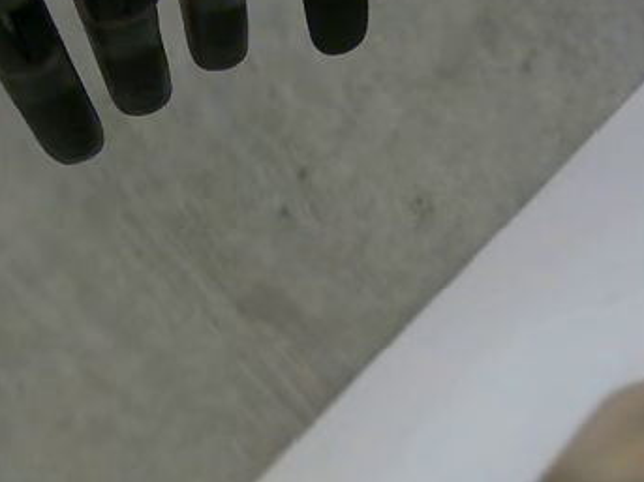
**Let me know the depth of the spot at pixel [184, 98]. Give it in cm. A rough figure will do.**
That's 64 cm.

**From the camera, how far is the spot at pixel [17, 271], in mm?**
566 mm from the camera.

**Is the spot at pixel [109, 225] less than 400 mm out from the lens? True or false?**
false

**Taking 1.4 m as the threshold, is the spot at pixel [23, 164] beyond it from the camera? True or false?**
false

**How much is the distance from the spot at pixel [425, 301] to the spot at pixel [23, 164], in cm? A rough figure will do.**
About 36 cm.

